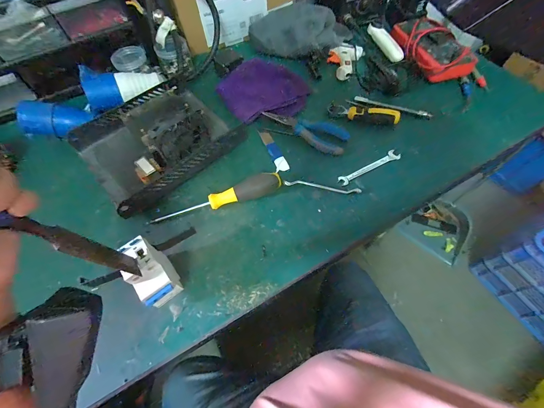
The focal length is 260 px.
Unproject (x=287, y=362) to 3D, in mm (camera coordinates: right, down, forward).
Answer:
(34, 340, 549)

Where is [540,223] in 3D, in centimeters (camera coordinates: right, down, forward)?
(98.9, 7.1, 94.5)

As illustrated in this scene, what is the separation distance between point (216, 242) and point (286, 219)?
0.11 meters

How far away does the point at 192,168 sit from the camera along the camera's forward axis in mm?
415

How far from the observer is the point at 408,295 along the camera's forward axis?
1183 millimetres

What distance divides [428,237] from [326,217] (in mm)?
1104

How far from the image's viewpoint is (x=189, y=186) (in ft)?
1.35

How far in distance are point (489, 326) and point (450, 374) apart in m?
0.26

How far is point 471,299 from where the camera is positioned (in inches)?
44.04

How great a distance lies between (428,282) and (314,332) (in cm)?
87.0

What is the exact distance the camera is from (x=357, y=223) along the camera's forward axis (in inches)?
15.12

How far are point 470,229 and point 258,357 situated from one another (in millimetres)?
1202

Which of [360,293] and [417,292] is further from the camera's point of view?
[417,292]

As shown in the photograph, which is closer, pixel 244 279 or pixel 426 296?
pixel 244 279

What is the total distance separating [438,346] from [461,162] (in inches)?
34.60

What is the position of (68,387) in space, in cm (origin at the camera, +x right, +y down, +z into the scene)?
(-12.8, 11.6, 16.2)

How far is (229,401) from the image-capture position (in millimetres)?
488

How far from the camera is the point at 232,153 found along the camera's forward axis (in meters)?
0.44

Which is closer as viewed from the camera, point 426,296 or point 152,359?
point 152,359

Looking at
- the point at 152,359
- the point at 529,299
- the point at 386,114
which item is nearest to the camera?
the point at 152,359

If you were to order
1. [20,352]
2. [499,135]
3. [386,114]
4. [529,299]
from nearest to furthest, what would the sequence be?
[20,352], [386,114], [499,135], [529,299]

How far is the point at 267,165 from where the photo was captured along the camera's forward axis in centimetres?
43.5

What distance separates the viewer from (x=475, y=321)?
1.09 m
